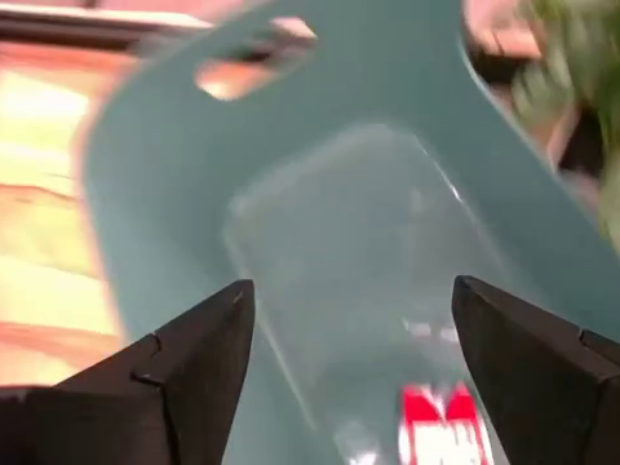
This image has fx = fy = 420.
is the point at (310,381) nearer to camera compared to the point at (599,258)
Return JSON.
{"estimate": false}
The point at (300,266) — depth in metres? Return JSON.
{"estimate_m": 0.265}
What's the distance to the point at (510,60) from the camera position in metres? Return JSON.
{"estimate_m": 0.263}
Given the point at (194,60) and the point at (74,355), return the one farther from the camera. Return JSON.
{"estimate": "point at (74,355)"}
How far off is the point at (168,227) from the point at (194,60) in metres? Return JSON.
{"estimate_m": 0.087}
